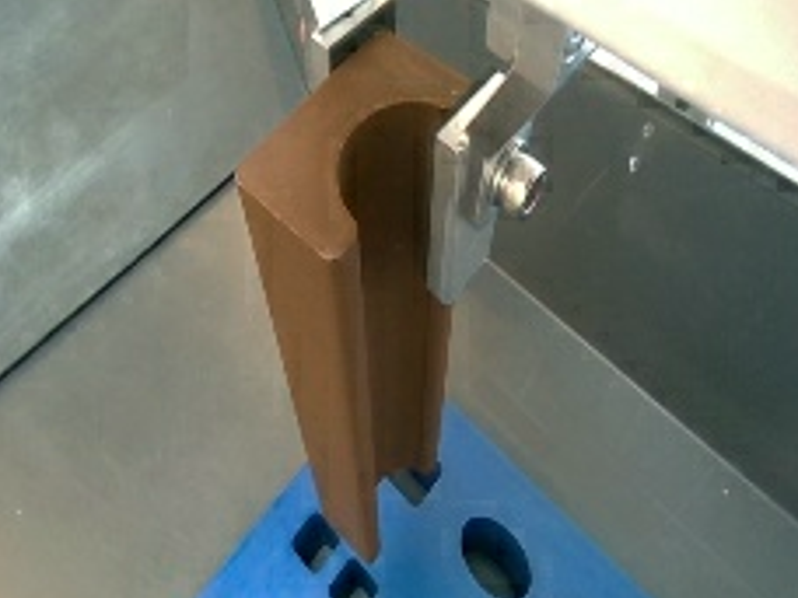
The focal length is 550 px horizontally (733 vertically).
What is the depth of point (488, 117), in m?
0.106
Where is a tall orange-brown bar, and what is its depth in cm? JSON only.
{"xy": [337, 201], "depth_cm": 11.1}
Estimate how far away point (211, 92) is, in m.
0.532
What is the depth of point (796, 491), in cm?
36.5
